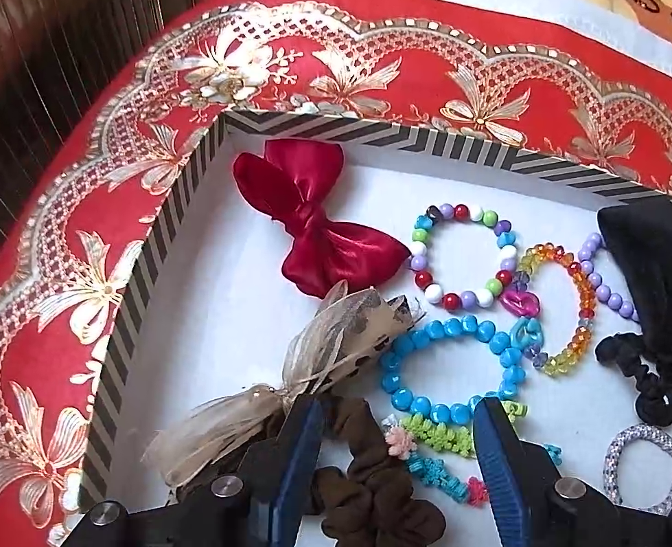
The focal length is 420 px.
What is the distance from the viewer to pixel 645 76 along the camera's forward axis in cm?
30.3

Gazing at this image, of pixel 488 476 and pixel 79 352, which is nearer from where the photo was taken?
pixel 488 476

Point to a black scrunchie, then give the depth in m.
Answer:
(655,381), 0.173 m

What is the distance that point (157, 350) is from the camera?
189mm

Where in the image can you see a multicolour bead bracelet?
(463, 258)

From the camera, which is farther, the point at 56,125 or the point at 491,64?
the point at 56,125

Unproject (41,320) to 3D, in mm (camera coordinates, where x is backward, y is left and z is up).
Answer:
(-208, 178, -23)

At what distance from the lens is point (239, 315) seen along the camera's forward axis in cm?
20.8

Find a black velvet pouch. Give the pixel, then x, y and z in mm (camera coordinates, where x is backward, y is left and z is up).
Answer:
(655, 278), at (-194, -183, 1)

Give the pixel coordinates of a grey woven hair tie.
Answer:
(649, 464)

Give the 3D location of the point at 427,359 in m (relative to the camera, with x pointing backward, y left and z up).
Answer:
(-0.197, -0.044, -0.041)

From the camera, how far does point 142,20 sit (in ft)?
1.577

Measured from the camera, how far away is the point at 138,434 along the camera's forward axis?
16.8cm

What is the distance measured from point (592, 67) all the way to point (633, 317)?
0.795 ft

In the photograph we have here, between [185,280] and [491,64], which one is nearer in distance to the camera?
[185,280]

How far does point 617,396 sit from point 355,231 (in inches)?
6.65

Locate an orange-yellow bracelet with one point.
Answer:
(573, 299)

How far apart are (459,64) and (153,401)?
0.318 m

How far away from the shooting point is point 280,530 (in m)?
0.070

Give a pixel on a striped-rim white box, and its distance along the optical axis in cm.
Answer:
(169, 227), 20.5 cm

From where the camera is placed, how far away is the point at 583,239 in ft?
0.786

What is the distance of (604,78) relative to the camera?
0.299 metres

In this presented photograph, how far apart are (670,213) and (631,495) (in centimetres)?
17.2
